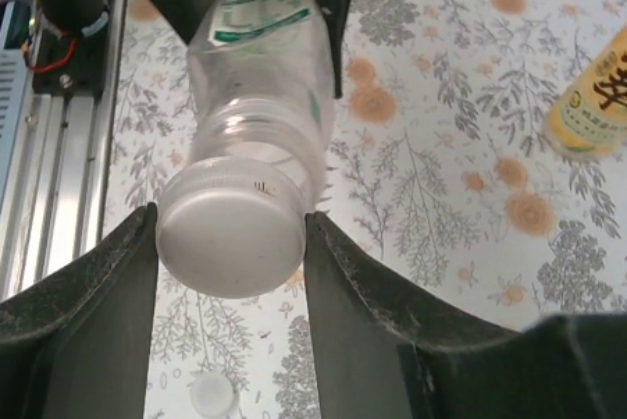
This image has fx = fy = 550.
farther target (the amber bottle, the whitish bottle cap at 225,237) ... amber bottle
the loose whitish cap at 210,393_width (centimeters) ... 3.6
